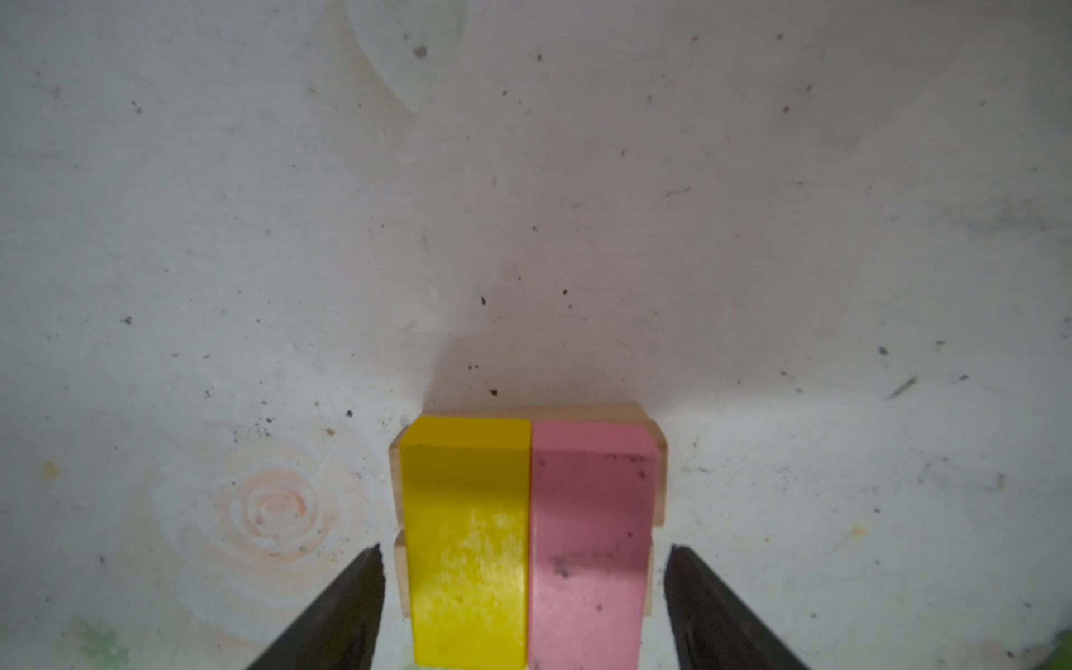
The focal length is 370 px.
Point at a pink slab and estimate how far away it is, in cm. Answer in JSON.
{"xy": [589, 522], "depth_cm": 8.7}
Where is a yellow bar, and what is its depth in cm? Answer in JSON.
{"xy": [464, 522], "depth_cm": 8.9}
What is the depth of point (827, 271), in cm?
11.4
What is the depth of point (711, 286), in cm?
11.6
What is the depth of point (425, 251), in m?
0.118
